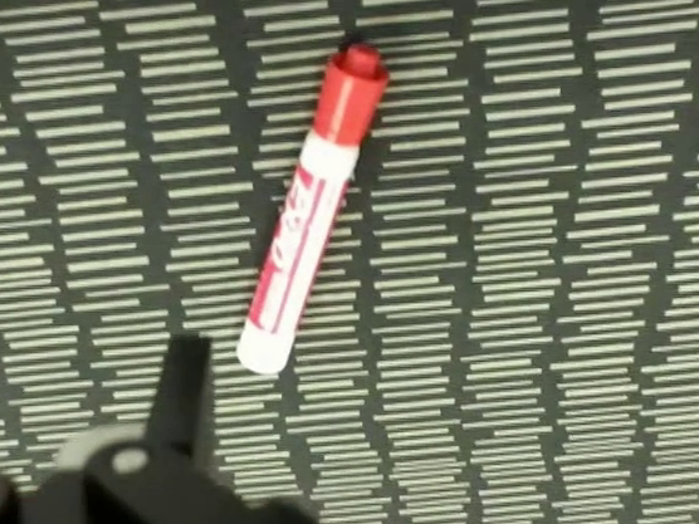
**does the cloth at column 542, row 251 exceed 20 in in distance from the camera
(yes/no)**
no

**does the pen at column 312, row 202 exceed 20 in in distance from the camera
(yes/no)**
no

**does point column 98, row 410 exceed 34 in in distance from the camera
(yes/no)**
no

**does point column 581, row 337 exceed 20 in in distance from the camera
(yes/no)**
no

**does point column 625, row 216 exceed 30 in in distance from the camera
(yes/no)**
no

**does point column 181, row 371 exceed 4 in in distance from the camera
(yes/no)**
yes

